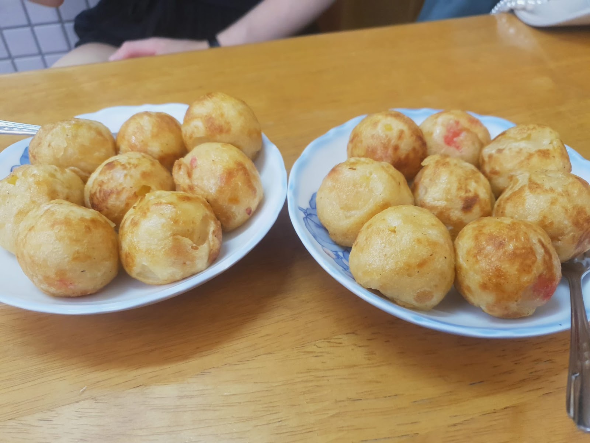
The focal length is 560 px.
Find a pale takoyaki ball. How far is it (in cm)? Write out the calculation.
Location: (405, 256)
Opposite edges: (363, 228), (450, 288)
Span in the image = √((450 - 363)² + (288 - 228)²) = 106 px
Actual span ≈ 4.3 cm
Distance from the camera = focal length × actual span / span in the image = 560 × 4.3 / 106 = 22.7 cm
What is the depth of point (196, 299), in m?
0.256
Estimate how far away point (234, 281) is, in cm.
26.4
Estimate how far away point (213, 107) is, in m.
0.293
